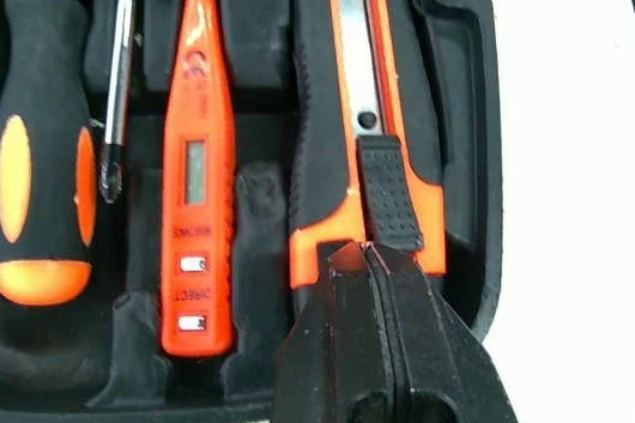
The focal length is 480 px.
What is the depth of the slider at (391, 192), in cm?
12.0
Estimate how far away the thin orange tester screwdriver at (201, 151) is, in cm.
11.8
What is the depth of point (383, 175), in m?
0.114
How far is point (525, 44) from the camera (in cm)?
15.7
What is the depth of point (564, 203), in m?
0.148
